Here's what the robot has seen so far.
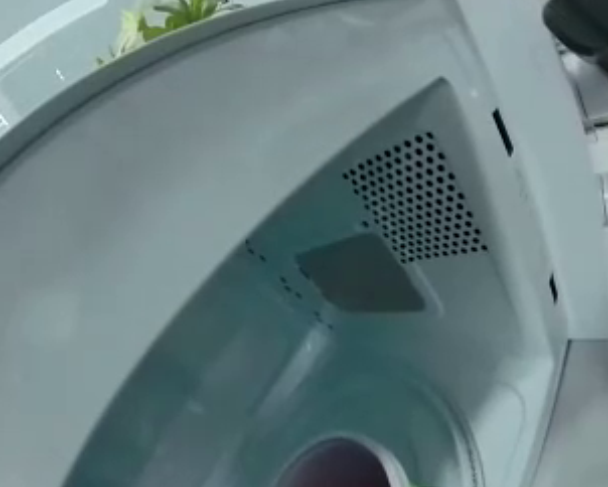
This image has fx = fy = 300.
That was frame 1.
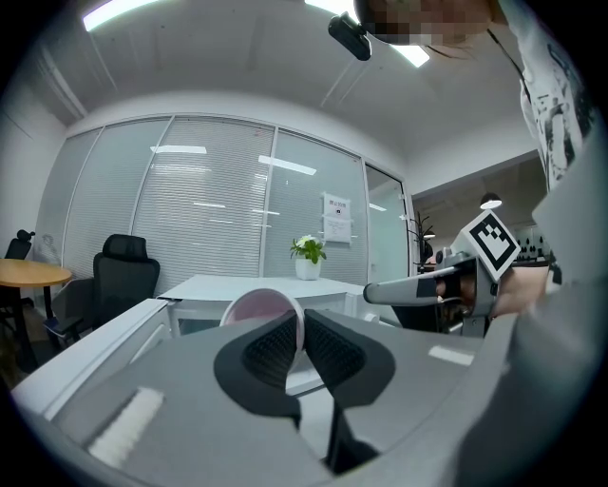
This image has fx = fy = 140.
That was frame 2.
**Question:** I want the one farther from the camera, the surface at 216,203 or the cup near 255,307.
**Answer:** The surface at 216,203.

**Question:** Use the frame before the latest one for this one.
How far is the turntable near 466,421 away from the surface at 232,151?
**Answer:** 199 millimeters.

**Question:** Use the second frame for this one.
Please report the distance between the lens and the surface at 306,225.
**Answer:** 1262 millimeters.

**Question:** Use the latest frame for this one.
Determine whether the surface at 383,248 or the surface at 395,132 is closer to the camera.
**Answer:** The surface at 383,248.

